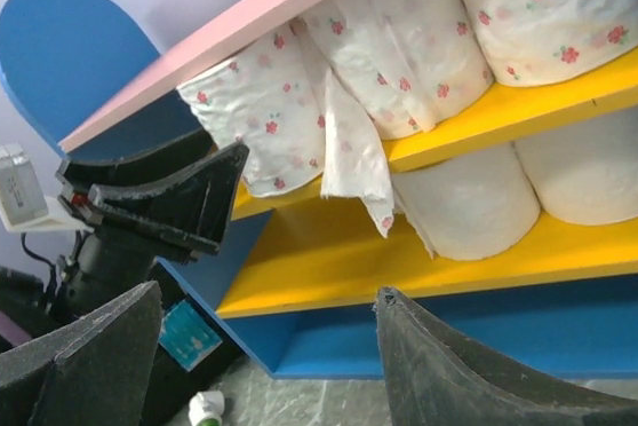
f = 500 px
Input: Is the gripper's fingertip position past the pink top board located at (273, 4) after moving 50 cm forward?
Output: Yes.
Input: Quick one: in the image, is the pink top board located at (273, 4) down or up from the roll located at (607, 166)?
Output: Up.
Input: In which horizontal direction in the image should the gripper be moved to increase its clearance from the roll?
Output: Left.
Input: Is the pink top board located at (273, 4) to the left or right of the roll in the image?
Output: Left.
